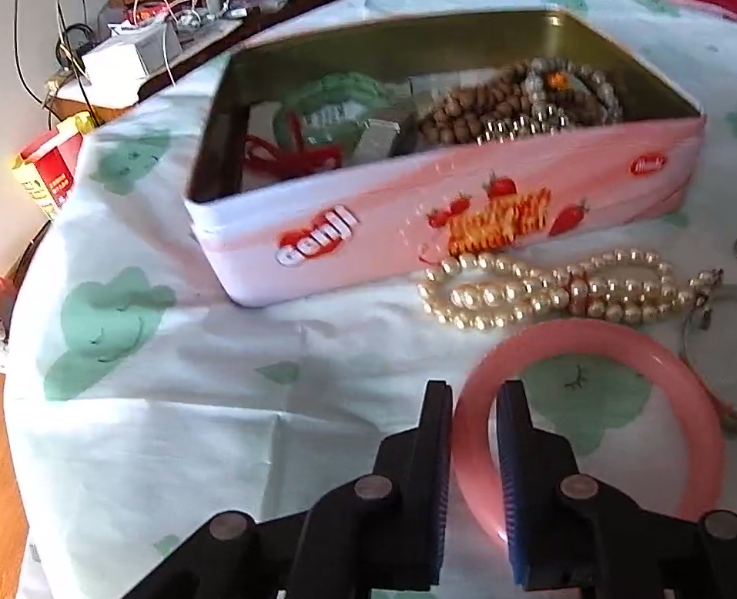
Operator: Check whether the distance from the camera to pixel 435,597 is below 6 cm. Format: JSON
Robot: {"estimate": false}
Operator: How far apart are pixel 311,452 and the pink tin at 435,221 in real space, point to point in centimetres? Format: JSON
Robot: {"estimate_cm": 8.3}
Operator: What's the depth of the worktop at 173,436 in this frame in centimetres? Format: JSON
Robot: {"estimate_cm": 12.9}
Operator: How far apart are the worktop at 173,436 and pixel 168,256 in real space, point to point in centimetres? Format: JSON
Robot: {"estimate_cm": 8.2}
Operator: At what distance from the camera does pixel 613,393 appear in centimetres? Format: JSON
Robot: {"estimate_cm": 12.6}
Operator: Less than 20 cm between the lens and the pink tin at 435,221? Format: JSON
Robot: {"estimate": true}
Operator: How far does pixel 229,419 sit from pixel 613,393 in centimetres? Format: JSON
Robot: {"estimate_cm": 11.4}
